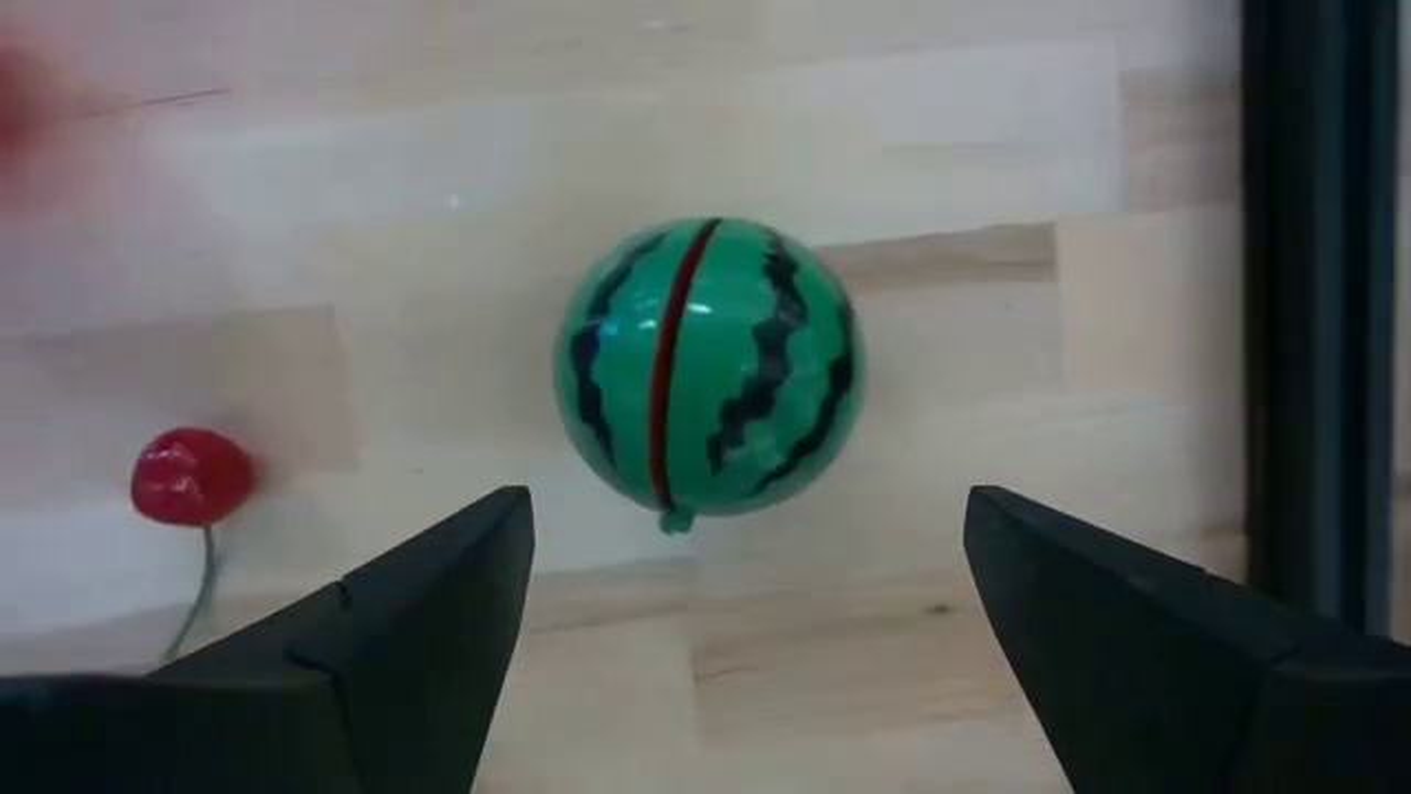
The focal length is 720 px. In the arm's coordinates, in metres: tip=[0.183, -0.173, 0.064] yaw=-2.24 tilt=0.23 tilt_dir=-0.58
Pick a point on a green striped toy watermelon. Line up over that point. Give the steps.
Green striped toy watermelon: at (708, 351)
Where the gripper would land: (764, 479)
Gap right in the picture: about -0.009 m
Gap up in the picture: about 0.023 m
Picture right, in the arm's axes = (cos(yaw), sin(yaw)) = (cos(-2.24), sin(-2.24)) = (-0.620, -0.784)
Picture up, in the arm's axes = (-sin(yaw), cos(yaw)) = (0.784, -0.620)
Move = gap right * picture right + gap up * picture up = -0.009 * (-0.620, -0.784) + 0.023 * (0.784, -0.620) = (0.024, -0.007) m
New position = tip + move = (0.183, -0.173) + (0.024, -0.007) = (0.207, -0.180) m
Distance to move = sqrt(0.024^2 + (-0.007)^2) = 0.025 m
Lined up already (within 0.02 m)? 0.025 >= 0.02, so no
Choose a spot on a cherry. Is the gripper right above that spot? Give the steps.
Cherry: at (192, 473)
Where the gripper would land: (764, 479)
Gap right in the picture: about -0.130 m
Gap up in the picture: about -0.008 m
Picture right, in the arm's axes = (cos(yaw), sin(yaw)) = (cos(-2.24), sin(-2.24)) = (-0.620, -0.784)
Picture up, in the arm's axes = (-sin(yaw), cos(yaw)) = (0.784, -0.620)
Move = gap right * picture right + gap up * picture up = -0.130 * (-0.620, -0.784) + (-0.008) * (0.784, -0.620) = (0.074, 0.107) m
New position = tip + move = (0.183, -0.173) + (0.074, 0.107) = (0.257, -0.066) m
Distance to move = sqrt(0.074^2 + 0.107^2) = 0.130 m
Lined up (within 0.02 m)? 0.130 >= 0.02, so no
